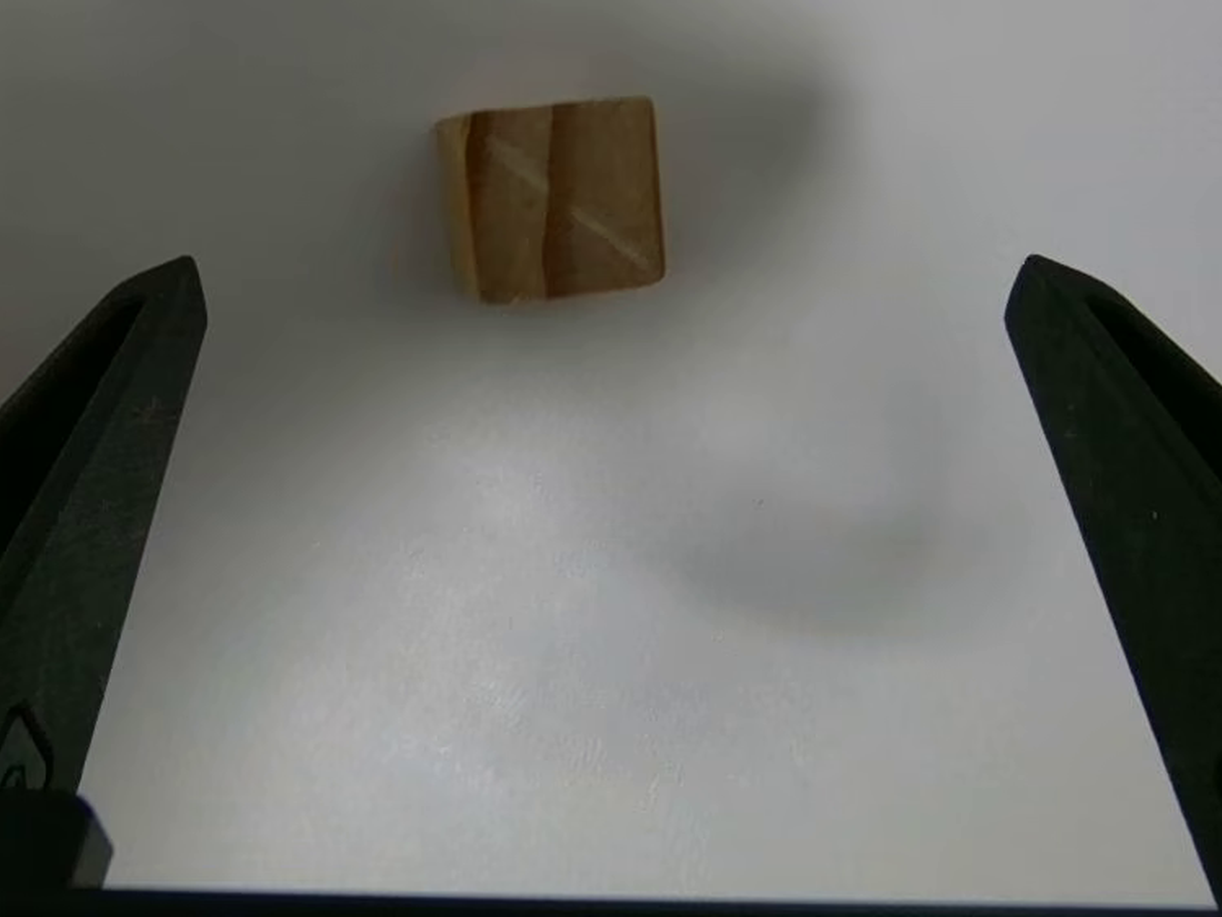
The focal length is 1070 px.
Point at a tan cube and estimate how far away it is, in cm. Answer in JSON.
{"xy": [549, 163], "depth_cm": 14.3}
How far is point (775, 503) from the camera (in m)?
0.187
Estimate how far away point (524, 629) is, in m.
0.180
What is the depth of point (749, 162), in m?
0.175
